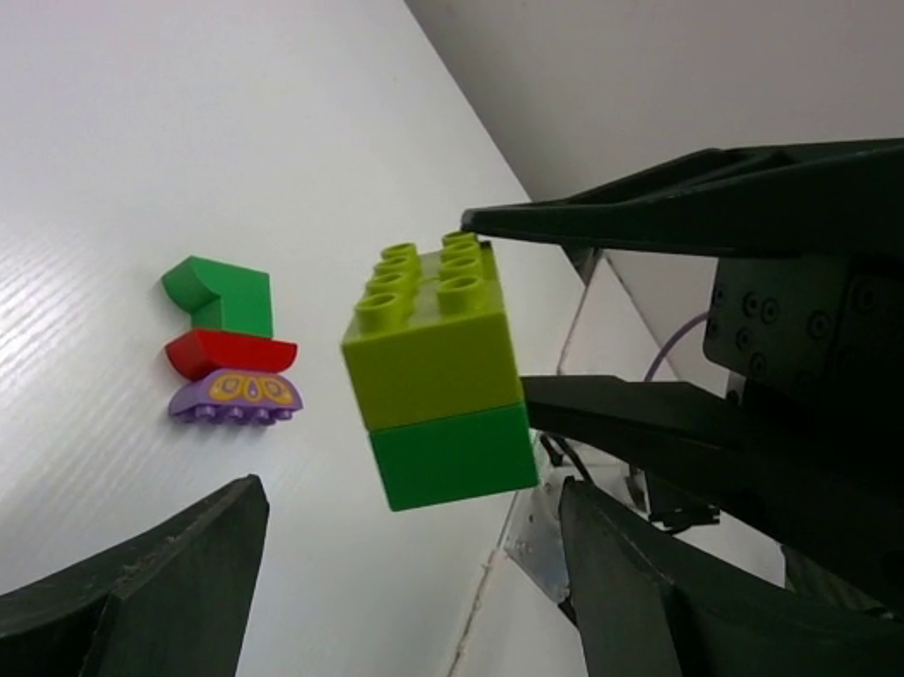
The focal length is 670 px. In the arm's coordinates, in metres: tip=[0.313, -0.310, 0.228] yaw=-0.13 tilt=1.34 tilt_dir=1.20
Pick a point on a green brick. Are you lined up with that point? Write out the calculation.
Green brick: at (464, 456)
Going straight down, the gripper lands at: (409, 493)
Gap right in the picture: about -0.005 m (measured in the arm's xy plane; from this camera angle, the point appears right of the landing spot)
Gap up in the picture: about 0.002 m
Picture right, in the arm's axes = (cos(yaw), sin(yaw)) = (cos(-0.13), sin(-0.13)) = (0.992, -0.130)
Picture up, in the arm's axes = (-sin(yaw), cos(yaw)) = (0.130, 0.992)
Move = gap right * picture right + gap up * picture up = -0.005 * (0.992, -0.130) + 0.002 * (0.130, 0.992) = (-0.005, 0.003) m
Goal = tip + move = (0.313, -0.310) + (-0.005, 0.003) = (0.308, -0.307) m
Length of the move = sqrt((-0.005)^2 + 0.003^2) = 0.006 m
Lined up (within 0.02 m)? 0.006 < 0.02, so yes
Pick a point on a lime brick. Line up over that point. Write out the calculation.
Lime brick: at (427, 345)
Going straight down, the gripper lands at: (409, 493)
Gap right in the picture: about -0.022 m (measured in the arm's xy plane; from this camera angle, the point appears right of the landing spot)
Gap up in the picture: about 0.018 m
Picture right, in the arm's axes = (cos(yaw), sin(yaw)) = (cos(-0.13), sin(-0.13)) = (0.992, -0.130)
Picture up, in the arm's axes = (-sin(yaw), cos(yaw)) = (0.130, 0.992)
Move = gap right * picture right + gap up * picture up = -0.022 * (0.992, -0.130) + 0.018 * (0.130, 0.992) = (-0.019, 0.021) m
Goal = tip + move = (0.313, -0.310) + (-0.019, 0.021) = (0.294, -0.289) m
Length of the move = sqrt((-0.019)^2 + 0.021^2) = 0.028 m
Lined up before the move (within 0.02 m)? 0.028 >= 0.02, so no
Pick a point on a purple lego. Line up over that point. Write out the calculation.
Purple lego: at (237, 396)
Going straight down, the gripper lands at: (409, 493)
Gap right in the picture: about 0.055 m (measured in the arm's xy plane; from this camera angle, the point appears left of the landing spot)
Gap up in the picture: about 0.094 m
Picture right, in the arm's axes = (cos(yaw), sin(yaw)) = (cos(-0.13), sin(-0.13)) = (0.992, -0.130)
Picture up, in the arm's axes = (-sin(yaw), cos(yaw)) = (0.130, 0.992)
Move = gap right * picture right + gap up * picture up = 0.055 * (0.992, -0.130) + 0.094 * (0.130, 0.992) = (0.067, 0.086) m
Goal = tip + move = (0.313, -0.310) + (0.067, 0.086) = (0.380, -0.224) m
Length of the move = sqrt(0.067^2 + 0.086^2) = 0.109 m
Lined up before the move (within 0.02 m)? 0.109 >= 0.02, so no
